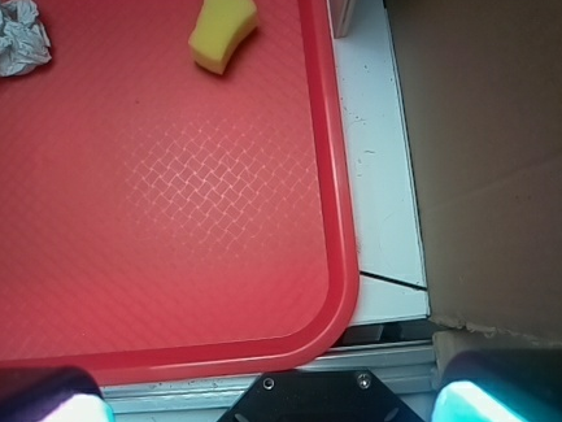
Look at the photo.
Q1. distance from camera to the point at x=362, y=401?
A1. 27.0 cm

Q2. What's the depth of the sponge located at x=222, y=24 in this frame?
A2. 28.2 cm

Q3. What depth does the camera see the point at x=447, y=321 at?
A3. 27.1 cm

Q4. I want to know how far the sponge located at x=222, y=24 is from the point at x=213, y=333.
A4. 20.4 cm

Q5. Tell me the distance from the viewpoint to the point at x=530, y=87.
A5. 17.3 cm

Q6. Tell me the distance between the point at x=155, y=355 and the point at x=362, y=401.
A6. 14.0 cm

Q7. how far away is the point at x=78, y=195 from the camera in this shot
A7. 29.1 cm

